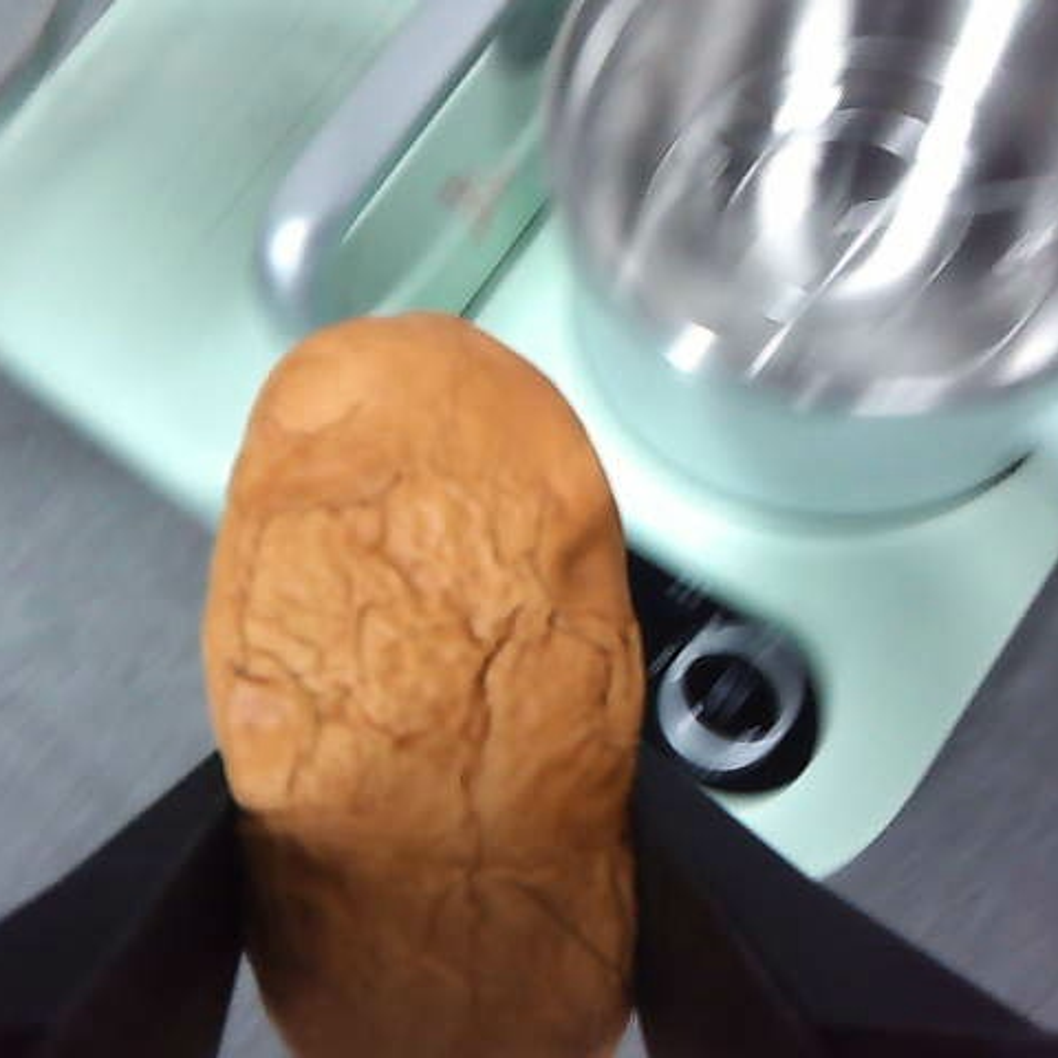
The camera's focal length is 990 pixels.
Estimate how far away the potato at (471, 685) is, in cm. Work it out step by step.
Physical size ≈ 4.7 cm
Edge pixels: (206, 685), (642, 685)
Apparent size = 642 − 206 = 436 px
Distance from the camera = focal length × physical size / apparent size = 990 × 4.7 / 436 = 10.7 cm
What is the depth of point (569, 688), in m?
0.101
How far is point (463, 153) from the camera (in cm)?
30.3
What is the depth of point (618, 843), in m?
0.101
